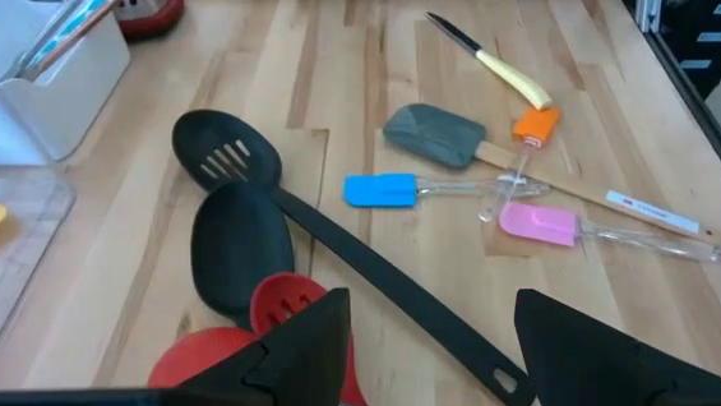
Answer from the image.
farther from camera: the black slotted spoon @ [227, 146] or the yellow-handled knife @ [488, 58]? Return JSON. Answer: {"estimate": "yellow-handled knife"}
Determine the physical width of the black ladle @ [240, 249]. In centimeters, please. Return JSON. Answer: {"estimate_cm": 7.0}
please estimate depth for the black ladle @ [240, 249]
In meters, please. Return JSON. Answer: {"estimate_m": 0.295}
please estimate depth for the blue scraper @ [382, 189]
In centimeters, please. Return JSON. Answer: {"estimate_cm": 34.5}
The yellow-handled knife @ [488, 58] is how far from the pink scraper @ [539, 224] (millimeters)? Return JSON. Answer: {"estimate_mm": 222}
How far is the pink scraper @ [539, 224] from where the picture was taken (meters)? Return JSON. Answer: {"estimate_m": 0.327}
